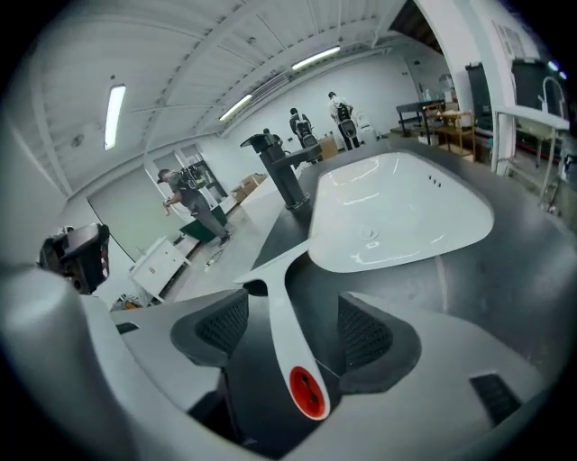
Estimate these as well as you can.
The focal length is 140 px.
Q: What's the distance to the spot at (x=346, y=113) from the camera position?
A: 7.9 ft
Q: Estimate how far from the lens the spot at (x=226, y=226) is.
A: 10.8 ft
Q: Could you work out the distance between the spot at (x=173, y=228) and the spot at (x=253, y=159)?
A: 11.9 ft
